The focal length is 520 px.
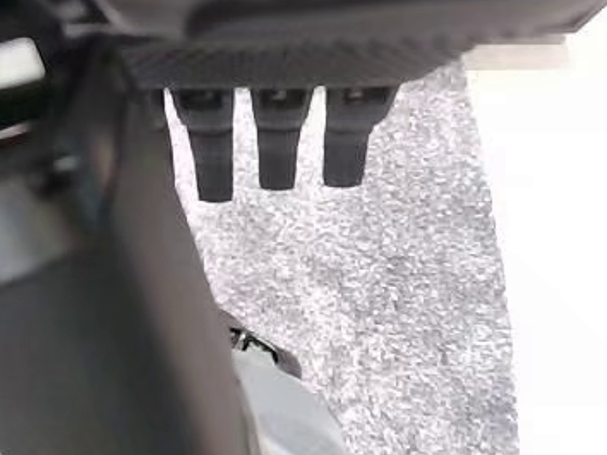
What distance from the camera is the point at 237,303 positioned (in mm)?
595

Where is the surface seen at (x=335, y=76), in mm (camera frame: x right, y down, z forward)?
(4, -22, 76)

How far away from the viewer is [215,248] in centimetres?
60.5

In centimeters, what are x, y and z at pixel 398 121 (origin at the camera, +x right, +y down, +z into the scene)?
(11.5, -13.3, 66.8)

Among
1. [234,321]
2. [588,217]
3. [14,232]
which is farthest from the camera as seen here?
[588,217]

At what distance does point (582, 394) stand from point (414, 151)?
0.327 metres

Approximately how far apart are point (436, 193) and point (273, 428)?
48.7cm

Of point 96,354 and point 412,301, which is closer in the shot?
point 96,354

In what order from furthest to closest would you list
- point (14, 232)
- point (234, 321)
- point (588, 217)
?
1. point (588, 217)
2. point (234, 321)
3. point (14, 232)

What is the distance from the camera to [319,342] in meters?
0.598

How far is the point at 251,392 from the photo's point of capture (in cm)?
22.8

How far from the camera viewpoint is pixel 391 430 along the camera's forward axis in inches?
23.05

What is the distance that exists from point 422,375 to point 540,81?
398 mm

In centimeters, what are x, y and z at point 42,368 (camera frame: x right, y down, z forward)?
(-2.7, 1.5, 5.1)

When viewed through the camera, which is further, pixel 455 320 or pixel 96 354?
pixel 455 320

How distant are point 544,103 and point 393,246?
10.59 inches

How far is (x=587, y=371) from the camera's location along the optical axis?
0.627 metres

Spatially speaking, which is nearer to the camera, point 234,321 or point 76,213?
point 76,213

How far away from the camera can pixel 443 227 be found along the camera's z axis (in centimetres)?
64.5

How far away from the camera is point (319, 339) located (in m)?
0.598

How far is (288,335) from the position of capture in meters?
0.595

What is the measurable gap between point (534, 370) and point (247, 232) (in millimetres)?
355

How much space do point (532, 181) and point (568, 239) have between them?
0.079 meters
